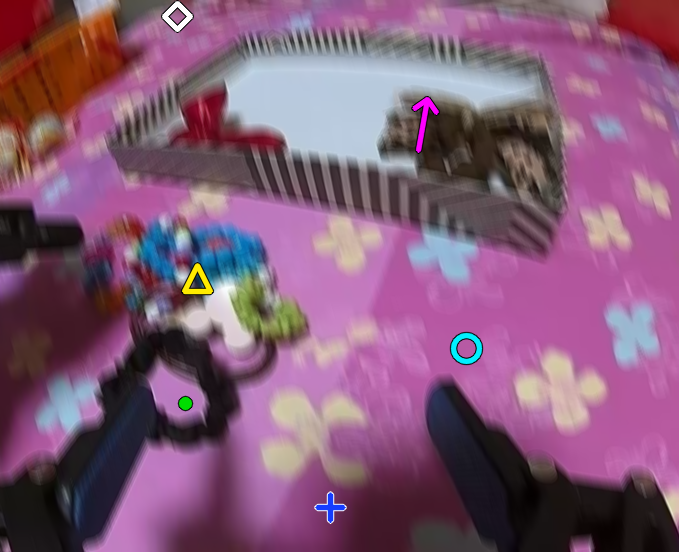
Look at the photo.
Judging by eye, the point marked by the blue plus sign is 5.3in from the camera.
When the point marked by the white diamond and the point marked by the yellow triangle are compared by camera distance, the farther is the point marked by the white diamond.
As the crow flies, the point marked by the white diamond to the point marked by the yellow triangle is 31.3in.
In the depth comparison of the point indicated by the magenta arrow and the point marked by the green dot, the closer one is the point marked by the green dot.
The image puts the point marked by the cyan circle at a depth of 6.8in.
